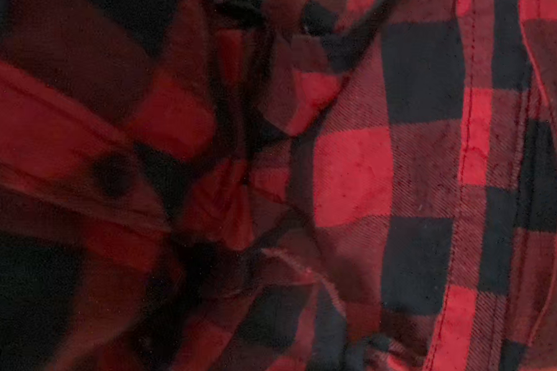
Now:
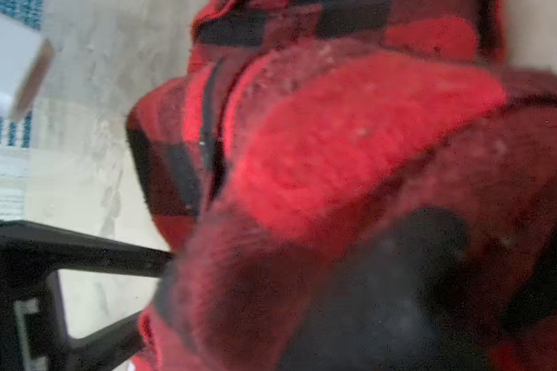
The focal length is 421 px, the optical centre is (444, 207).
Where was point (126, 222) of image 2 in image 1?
hidden
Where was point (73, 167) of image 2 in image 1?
hidden
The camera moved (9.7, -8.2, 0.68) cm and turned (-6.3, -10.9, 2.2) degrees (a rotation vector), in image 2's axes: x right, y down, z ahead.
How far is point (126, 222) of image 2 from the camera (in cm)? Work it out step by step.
Match in image 1: hidden, so can't triangulate
Estimated depth ≈ 30.0 cm
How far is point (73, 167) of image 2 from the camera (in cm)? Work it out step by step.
Match in image 1: hidden, so can't triangulate
Estimated depth ≈ 38.9 cm
